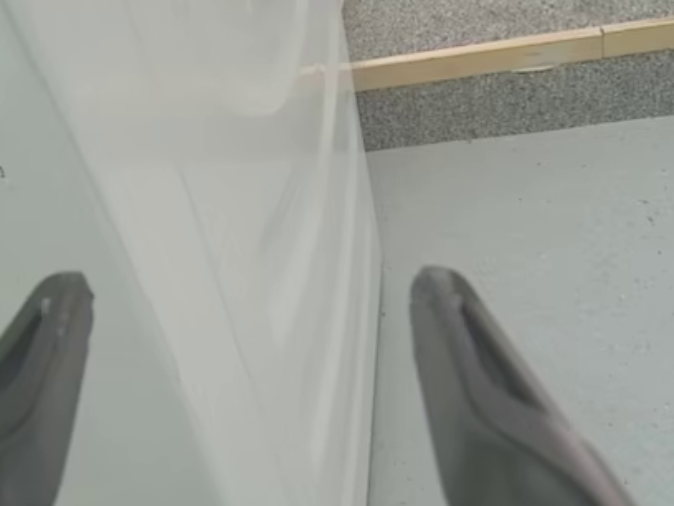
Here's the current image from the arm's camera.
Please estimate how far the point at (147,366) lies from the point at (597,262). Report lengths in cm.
61.7
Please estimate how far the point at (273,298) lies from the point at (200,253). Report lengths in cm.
10.1
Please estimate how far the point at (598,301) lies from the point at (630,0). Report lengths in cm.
36.9
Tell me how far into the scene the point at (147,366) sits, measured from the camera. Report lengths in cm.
24.8
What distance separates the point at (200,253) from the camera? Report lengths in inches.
11.0
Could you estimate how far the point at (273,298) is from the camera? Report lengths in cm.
37.7
